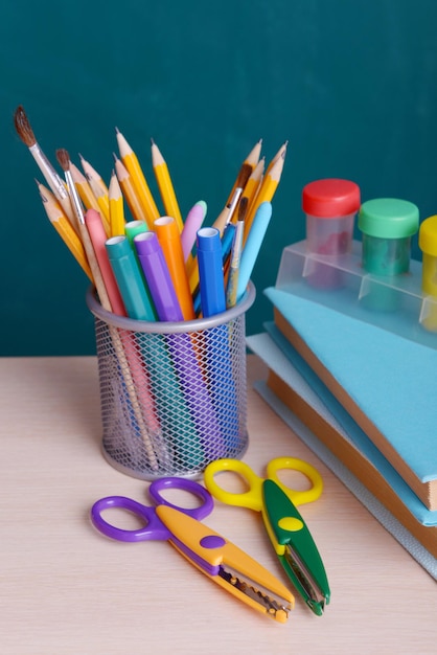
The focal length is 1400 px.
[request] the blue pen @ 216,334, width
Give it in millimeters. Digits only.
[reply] 14
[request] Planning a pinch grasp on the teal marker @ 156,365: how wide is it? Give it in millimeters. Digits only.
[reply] 13
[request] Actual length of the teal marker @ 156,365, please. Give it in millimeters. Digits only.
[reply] 134
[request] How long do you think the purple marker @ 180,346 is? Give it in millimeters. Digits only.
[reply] 129
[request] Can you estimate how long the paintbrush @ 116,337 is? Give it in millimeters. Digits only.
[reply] 183
